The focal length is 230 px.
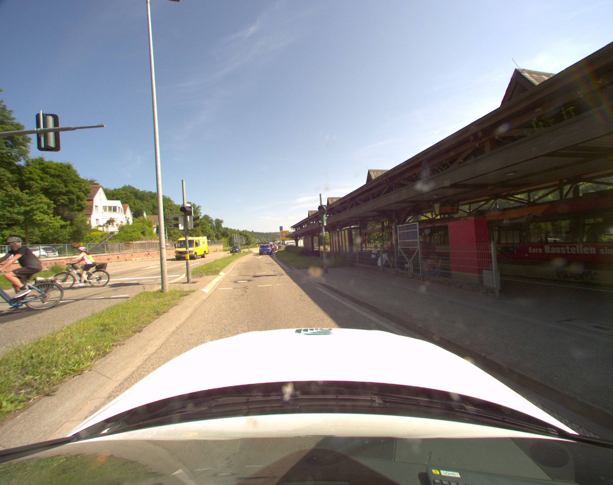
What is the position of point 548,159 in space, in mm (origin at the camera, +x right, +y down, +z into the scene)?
(5097, -1736, 4917)

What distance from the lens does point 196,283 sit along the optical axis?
9617 mm

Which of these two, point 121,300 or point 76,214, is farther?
point 76,214

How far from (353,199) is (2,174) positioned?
4164 centimetres

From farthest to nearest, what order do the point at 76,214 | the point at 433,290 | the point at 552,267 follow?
1. the point at 76,214
2. the point at 552,267
3. the point at 433,290

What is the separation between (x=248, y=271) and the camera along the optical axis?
44.5ft

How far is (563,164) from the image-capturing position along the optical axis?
5663mm

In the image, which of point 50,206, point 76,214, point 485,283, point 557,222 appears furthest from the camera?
point 76,214

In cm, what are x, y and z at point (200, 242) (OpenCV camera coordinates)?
(-1418, 17, 2941)

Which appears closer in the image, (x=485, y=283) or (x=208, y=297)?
(x=485, y=283)

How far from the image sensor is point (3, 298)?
218 inches

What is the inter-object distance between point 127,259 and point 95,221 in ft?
74.6

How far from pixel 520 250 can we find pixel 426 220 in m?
8.35

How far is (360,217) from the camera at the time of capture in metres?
14.6

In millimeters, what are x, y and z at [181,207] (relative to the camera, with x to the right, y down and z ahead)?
(-5590, -1449, 9909)

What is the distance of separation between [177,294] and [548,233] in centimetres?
1783

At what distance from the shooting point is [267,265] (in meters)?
16.2

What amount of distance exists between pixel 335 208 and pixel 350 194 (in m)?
6.18

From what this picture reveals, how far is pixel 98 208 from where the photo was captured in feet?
139

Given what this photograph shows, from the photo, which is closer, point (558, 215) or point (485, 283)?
point (485, 283)

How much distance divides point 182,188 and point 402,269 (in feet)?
31.9

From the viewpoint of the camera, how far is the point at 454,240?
712 cm

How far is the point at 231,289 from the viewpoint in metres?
7.97
